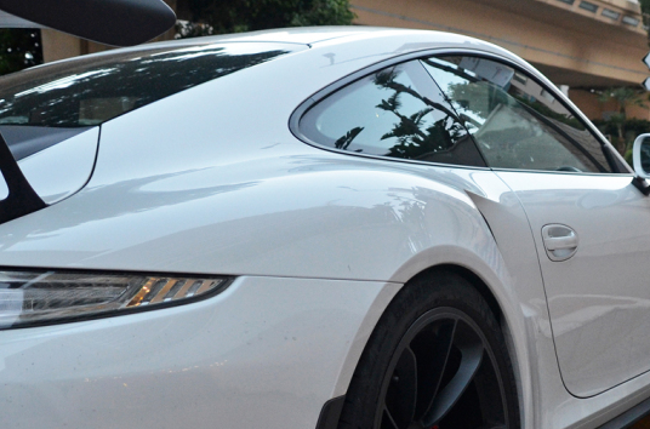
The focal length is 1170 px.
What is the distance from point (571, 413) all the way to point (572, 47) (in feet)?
126

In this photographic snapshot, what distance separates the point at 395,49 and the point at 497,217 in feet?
1.85

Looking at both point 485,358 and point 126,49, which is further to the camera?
point 126,49

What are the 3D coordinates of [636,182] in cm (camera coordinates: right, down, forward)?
(106, -11, 391)

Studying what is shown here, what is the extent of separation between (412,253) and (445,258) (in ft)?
0.47

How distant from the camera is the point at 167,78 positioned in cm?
283

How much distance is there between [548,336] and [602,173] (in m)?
0.95

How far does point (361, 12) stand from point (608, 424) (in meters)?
25.6

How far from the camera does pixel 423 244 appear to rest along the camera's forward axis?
252cm

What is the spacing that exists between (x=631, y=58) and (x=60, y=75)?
44259mm

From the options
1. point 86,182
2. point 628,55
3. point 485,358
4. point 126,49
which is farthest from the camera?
point 628,55

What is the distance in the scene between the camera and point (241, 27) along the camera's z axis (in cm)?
2364

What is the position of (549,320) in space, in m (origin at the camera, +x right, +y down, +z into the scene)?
(0.59, 0.28, 3.05)

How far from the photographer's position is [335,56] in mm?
2951

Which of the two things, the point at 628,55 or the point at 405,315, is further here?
the point at 628,55

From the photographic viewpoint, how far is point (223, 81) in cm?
272

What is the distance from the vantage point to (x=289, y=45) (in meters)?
3.01

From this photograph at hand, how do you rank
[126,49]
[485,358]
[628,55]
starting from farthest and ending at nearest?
1. [628,55]
2. [126,49]
3. [485,358]

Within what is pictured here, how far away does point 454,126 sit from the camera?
3.18 metres

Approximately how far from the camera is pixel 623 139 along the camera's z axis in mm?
40805

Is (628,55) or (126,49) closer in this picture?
(126,49)

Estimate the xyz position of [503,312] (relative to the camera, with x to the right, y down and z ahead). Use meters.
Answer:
(0.43, 0.24, 2.81)

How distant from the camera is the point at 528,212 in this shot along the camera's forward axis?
3.07 metres
